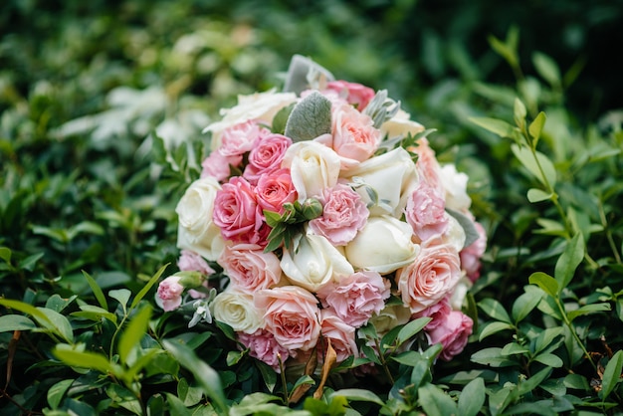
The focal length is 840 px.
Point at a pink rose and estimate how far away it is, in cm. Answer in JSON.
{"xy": [429, 277], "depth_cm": 63.2}
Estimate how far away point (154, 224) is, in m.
0.788
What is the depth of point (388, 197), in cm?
63.6
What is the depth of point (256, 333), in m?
0.632
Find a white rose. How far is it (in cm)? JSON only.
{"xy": [250, 111], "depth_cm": 69.0}
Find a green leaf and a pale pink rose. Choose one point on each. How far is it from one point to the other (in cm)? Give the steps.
Green leaf: at (134, 332), depth ≈ 52.7 cm
Pale pink rose: at (356, 297), depth ≈ 61.6 cm
Difference in the image plane ≈ 14.4 cm
Depth difference = 61.6 - 52.7 = 8.9 cm
Distance = √(difference in the image plane² + depth difference²) = √(14.4² + 8.9²) = 16.9 cm
